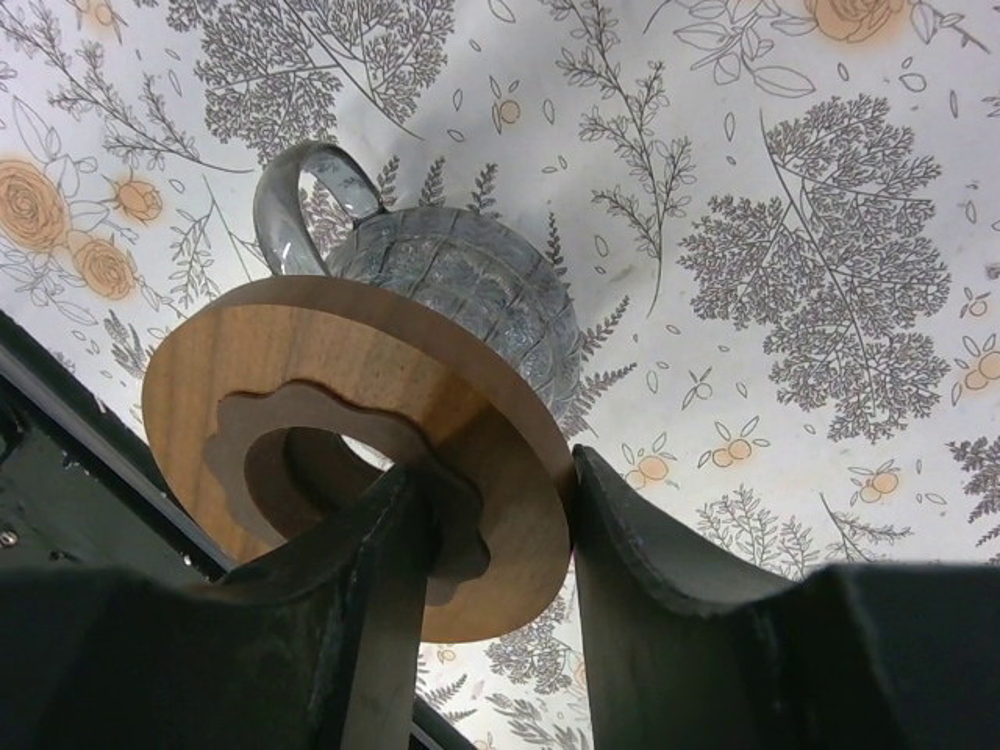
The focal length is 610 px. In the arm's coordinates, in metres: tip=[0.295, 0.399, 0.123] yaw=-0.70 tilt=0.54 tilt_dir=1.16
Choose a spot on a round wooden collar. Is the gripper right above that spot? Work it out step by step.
Round wooden collar: pixel (361, 375)
Spot straight below the gripper: (498, 461)
Offset right in the picture: about -0.019 m
Offset up in the picture: about 0.034 m
Picture right, in the arm's axes = (cos(yaw), sin(yaw)) = (cos(-0.70), sin(-0.70)) = (0.765, -0.644)
Picture up, in the arm's axes = (-sin(yaw), cos(yaw)) = (0.644, 0.765)
Move = offset right * picture right + offset up * picture up = -0.019 * (0.765, -0.644) + 0.034 * (0.644, 0.765) = (0.007, 0.038) m
Target = tip + move = (0.295, 0.399) + (0.007, 0.038) = (0.302, 0.437) m
Distance to move = sqrt(0.007^2 + 0.038^2) = 0.039 m
Lined up (within 0.02 m)? 0.039 >= 0.02, so no
